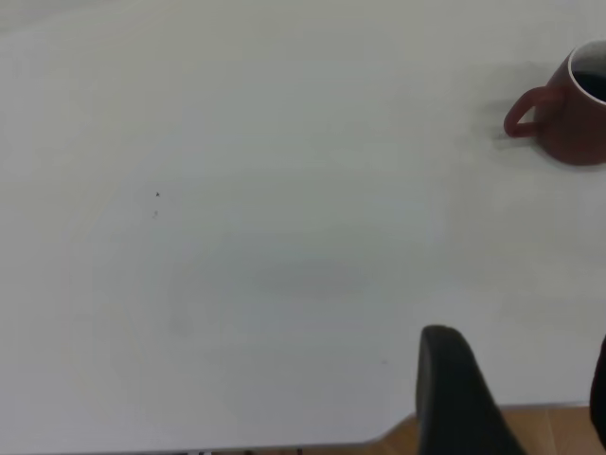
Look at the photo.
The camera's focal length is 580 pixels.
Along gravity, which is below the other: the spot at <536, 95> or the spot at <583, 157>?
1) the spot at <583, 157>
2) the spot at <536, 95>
1)
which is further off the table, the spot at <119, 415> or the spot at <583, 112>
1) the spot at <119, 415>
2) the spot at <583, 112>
2)
